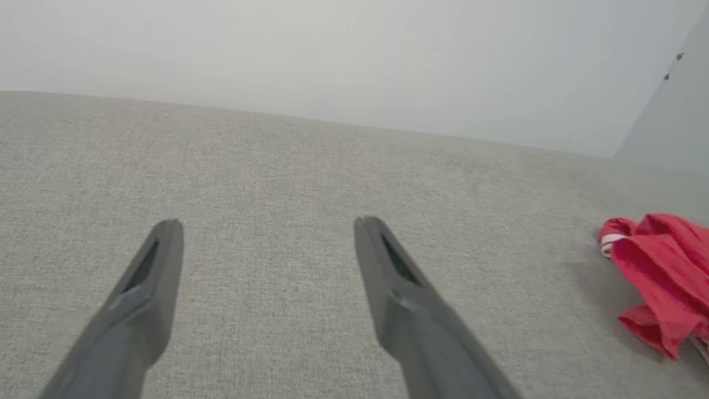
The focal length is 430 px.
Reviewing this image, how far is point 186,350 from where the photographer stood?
213 millimetres

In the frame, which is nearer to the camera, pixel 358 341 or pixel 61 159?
pixel 358 341

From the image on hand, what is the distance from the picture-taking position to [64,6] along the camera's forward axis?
50.5 cm

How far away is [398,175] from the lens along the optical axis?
400 millimetres

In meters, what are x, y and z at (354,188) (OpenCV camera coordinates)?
(-0.001, -0.010, 0.365)

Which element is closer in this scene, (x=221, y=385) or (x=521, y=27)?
(x=221, y=385)

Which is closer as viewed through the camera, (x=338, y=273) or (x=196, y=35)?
(x=338, y=273)

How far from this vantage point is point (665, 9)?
0.706 m

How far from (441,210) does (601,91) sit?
1.815 feet

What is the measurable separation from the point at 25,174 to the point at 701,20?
936mm

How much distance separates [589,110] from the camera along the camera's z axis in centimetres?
78.8

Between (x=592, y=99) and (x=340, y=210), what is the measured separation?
2.038 ft

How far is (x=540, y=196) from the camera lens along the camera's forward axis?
1.408 ft

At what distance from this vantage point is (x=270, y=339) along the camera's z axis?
0.231 metres

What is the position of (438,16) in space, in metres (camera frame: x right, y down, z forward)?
(0.120, -0.266, 0.636)

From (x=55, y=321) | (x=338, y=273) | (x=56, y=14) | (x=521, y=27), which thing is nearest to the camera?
(x=55, y=321)

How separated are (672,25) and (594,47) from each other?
0.409 feet

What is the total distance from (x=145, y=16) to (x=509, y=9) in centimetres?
52.1

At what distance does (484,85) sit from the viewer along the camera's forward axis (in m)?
0.717

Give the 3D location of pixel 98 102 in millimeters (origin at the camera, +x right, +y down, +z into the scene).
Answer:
(-274, -105, 420)

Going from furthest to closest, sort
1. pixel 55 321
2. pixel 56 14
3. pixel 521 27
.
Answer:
pixel 521 27, pixel 56 14, pixel 55 321

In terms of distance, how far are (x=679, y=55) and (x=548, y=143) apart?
0.771ft

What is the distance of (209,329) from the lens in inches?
8.90
